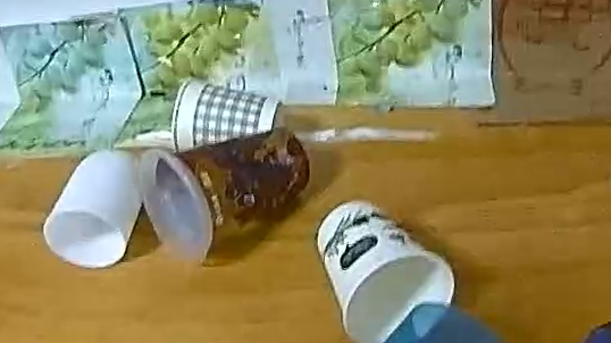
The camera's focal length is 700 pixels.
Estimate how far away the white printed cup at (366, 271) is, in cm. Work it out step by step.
True size ~ 5.9 cm
Endpoints: (332, 293), (417, 240)
Size in the image = sqrt((417 - 332)**2 + (293 - 240)**2) = 100 px
Distance = focal length * true size / size in the image = 700 * 5.9 / 100 = 41.3 cm
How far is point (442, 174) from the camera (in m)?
0.561
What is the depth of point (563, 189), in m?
0.523
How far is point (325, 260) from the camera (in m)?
0.452
